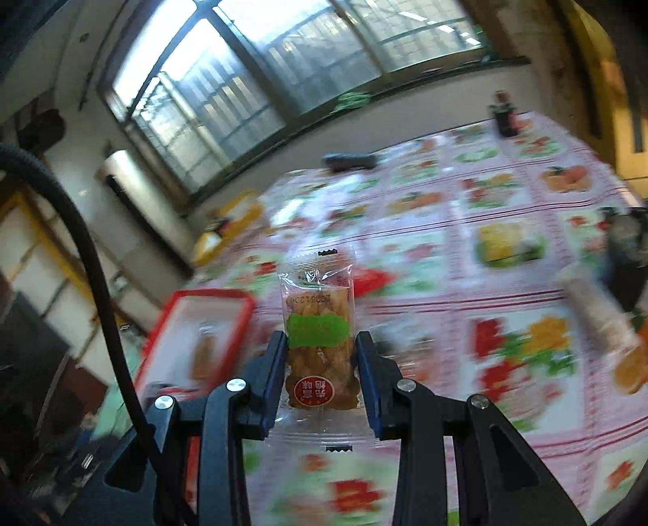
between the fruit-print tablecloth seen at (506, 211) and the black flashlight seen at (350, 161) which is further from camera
black flashlight
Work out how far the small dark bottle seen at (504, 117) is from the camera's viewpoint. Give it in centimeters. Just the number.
29.8
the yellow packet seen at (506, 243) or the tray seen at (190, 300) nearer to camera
yellow packet
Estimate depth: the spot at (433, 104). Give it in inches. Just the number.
33.5
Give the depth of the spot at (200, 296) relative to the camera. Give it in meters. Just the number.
0.379
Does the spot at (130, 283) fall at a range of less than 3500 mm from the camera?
yes
